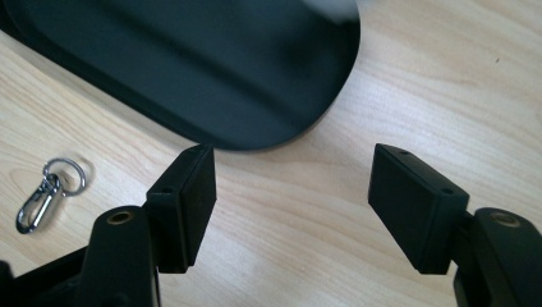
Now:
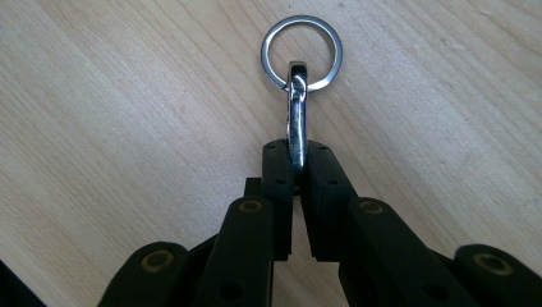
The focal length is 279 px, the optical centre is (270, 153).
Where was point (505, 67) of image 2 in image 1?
[257, 216]
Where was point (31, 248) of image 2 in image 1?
out of view
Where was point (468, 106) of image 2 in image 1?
[246, 241]
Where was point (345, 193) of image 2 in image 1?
on the gripper
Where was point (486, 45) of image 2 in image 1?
[244, 208]
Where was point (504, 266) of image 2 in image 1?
on the gripper
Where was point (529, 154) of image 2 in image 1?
[286, 256]
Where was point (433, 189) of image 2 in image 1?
[244, 290]
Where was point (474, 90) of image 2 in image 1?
[246, 232]
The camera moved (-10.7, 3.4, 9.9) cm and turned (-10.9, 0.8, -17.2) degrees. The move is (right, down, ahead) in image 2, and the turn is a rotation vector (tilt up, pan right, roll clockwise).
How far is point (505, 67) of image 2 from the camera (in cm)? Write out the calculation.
Same point in image 1: (257, 216)
Lens distortion: small
Without the rotation = (257, 216) rotated by (10.9, -0.8, 17.2) degrees = (244, 156)
Parallax in x = 244 − 505 = -261 px
Pixels from centre = 244 − 270 = -26 px
Depth = (focal length × move right − pixels from centre × move ahead) / parallax = (279 × (-10.7) − (-26) × 9.9) / (-261) = (-2985.3 − (-257.4)) / (-261) = -2727.9 / (-261) = 10.5 cm
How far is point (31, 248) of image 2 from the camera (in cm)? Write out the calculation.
Same point in image 1: out of view, so can't triangulate
Estimated depth ≈ 12.0 cm
